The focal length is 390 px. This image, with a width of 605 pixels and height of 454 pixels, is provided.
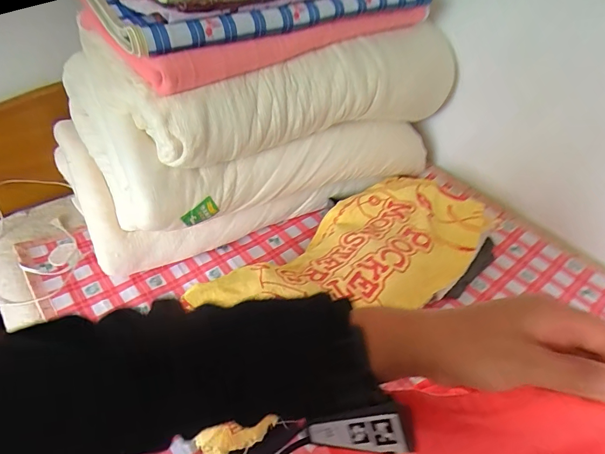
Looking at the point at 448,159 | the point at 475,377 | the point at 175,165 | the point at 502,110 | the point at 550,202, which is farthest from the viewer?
the point at 550,202

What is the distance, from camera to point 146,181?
81.6 cm

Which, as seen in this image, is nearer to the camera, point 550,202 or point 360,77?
point 360,77

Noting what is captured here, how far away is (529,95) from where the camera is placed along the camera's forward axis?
106.0cm

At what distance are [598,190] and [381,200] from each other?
86.5 centimetres

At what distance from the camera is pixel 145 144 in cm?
84.9

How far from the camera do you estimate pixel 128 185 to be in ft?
2.895

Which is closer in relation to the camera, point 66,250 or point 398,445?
point 398,445

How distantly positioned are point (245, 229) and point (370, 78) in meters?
0.500

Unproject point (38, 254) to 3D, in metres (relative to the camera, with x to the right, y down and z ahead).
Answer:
(-0.717, 0.074, 1.067)

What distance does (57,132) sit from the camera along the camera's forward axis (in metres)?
1.099

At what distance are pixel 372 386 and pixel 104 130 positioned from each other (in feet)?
2.918

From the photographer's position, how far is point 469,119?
1194 mm

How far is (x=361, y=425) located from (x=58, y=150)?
3.896 feet

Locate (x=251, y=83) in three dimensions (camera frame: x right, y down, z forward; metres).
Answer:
(-0.100, -0.281, 0.770)

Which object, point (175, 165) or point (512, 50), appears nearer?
point (175, 165)

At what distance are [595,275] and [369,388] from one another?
107.6 cm

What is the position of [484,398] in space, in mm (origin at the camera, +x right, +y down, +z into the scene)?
(107, 101, 231)

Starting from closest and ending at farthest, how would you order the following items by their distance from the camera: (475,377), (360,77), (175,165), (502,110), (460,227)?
(475,377)
(175,165)
(360,77)
(460,227)
(502,110)

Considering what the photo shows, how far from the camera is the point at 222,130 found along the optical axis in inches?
29.63

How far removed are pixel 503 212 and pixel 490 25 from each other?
527 mm

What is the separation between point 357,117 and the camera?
0.977 m

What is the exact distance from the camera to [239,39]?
776mm
